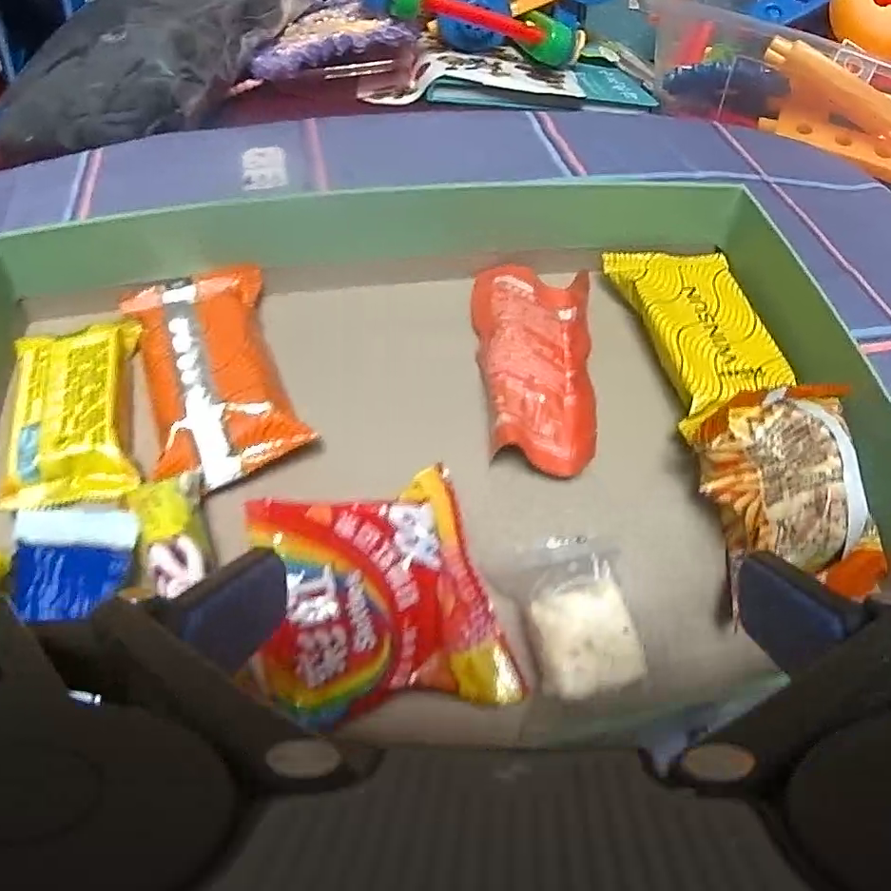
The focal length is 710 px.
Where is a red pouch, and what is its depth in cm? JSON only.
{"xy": [534, 367], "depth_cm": 29.2}
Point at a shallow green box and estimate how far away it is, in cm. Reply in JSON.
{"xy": [407, 215], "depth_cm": 31.4}
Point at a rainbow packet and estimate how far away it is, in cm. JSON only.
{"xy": [369, 600], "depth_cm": 21.0}
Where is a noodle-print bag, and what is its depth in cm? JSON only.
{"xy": [783, 482], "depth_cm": 23.7}
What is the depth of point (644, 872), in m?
0.04
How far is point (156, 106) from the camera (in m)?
0.41
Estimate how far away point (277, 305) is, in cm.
32.4
